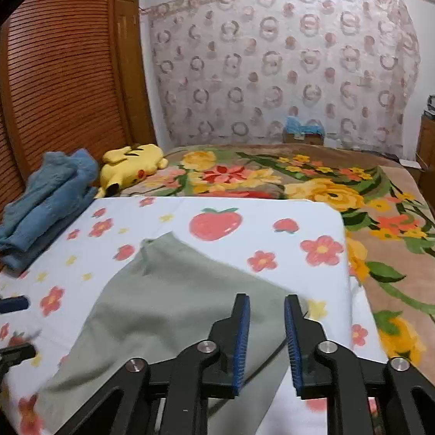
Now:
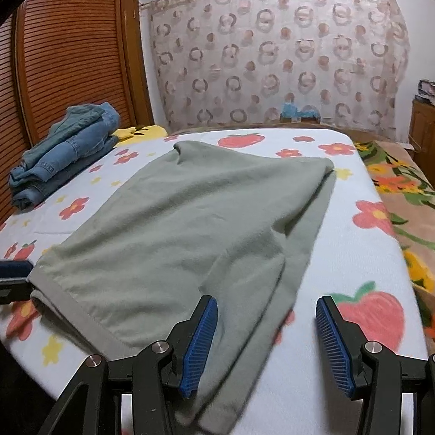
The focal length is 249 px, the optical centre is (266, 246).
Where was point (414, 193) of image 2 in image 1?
[416, 238]
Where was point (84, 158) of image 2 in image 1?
[62, 219]
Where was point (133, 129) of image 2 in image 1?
[128, 149]
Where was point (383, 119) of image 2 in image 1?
[390, 135]
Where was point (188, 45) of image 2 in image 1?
[189, 54]
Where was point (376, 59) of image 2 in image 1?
[385, 72]
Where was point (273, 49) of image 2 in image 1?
[277, 59]
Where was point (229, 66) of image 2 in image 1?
[231, 77]
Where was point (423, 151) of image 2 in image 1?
[430, 170]
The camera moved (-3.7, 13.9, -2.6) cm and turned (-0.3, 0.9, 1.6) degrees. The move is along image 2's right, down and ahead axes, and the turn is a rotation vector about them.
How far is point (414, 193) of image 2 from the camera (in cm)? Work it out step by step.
In image 1: (416, 238)
Lens distortion: too large to triangulate
Depth ≈ 74.9 cm
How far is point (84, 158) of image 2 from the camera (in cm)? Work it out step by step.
In image 1: (62, 219)
Lens distortion: too large to triangulate
Depth ≈ 38.8 cm
